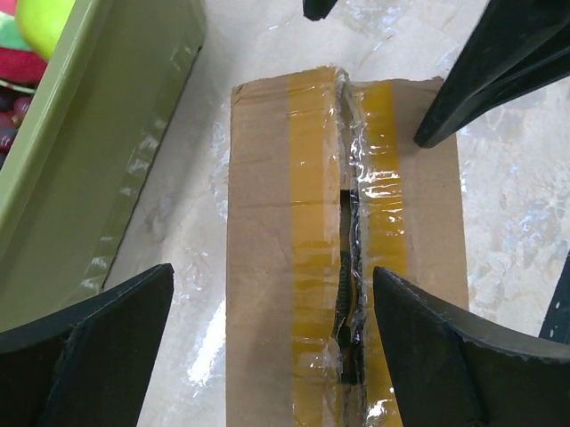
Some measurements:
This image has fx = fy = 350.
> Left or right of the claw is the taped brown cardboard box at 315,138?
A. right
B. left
A
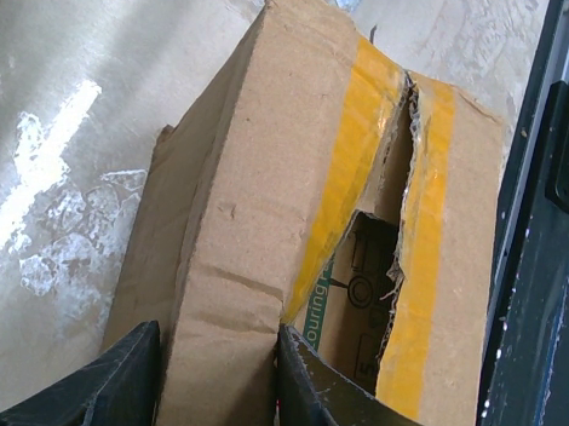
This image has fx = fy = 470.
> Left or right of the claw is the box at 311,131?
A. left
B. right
B
